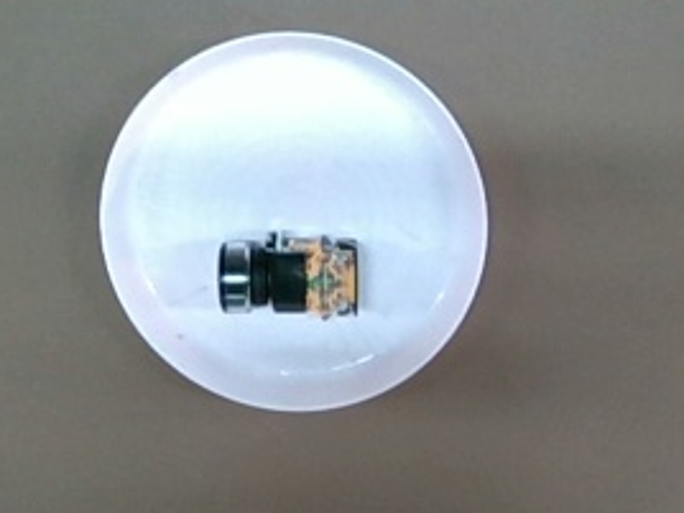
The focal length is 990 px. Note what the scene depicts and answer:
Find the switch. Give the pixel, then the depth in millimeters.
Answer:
[289,279], 472 millimeters

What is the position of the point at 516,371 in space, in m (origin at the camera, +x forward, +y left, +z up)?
(0.509, -0.091, -0.060)

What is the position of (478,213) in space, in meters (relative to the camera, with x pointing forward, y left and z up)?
(0.474, -0.066, 0.020)

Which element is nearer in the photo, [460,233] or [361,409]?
[460,233]

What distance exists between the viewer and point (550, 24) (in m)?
0.467

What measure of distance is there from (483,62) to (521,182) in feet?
0.199

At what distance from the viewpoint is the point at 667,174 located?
481 millimetres

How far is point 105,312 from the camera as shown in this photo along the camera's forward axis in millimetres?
510

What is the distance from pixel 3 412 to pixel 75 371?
4.6cm

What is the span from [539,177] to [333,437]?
173 mm

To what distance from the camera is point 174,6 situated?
0.473 meters

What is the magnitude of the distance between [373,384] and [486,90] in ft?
0.506

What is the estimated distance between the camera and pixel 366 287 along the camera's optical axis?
498mm

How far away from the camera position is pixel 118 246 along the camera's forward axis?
1.600 feet

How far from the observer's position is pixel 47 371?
1.703 ft

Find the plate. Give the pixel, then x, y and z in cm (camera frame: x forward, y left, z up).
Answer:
[294, 128], at (48.1, 2.2, 6.0)

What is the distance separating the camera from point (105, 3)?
0.474 metres
